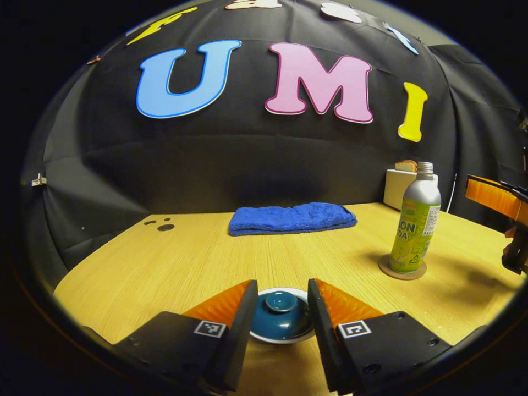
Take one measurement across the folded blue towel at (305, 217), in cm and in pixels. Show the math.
True span ≈ 30.4 cm
Edge pixels: (229, 222), (354, 214)
Apparent span = √((354 - 229)² + (222 - 214)²) = 125 px
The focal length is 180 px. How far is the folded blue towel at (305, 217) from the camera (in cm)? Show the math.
Distance from the camera = focal length × true span / apparent span = 180 × 30.4 / 125 = 43.8 cm
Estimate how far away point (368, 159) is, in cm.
59.2
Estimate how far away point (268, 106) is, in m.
0.440
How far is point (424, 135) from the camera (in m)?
0.597
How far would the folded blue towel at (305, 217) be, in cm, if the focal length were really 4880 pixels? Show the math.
Distance from the camera = focal length × true span / apparent span = 4880 × 30.4 / 125 = 1186.8 cm
